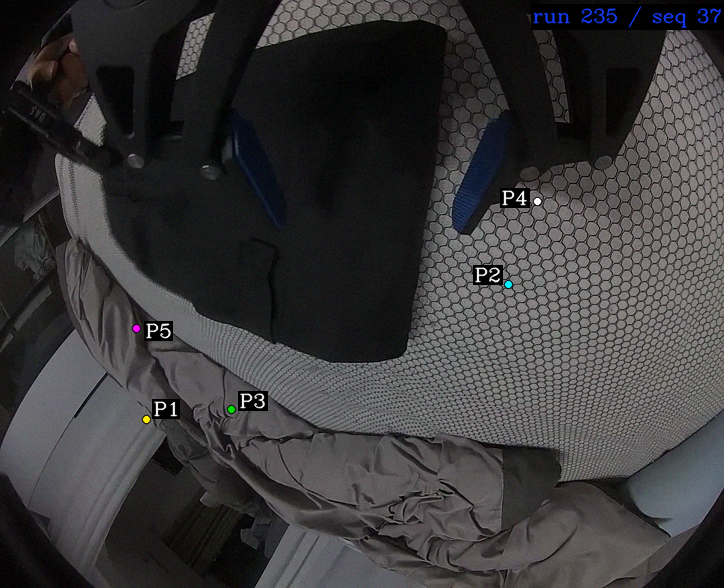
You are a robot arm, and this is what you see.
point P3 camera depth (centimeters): 61
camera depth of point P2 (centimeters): 22
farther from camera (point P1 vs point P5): point P1
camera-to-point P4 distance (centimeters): 17
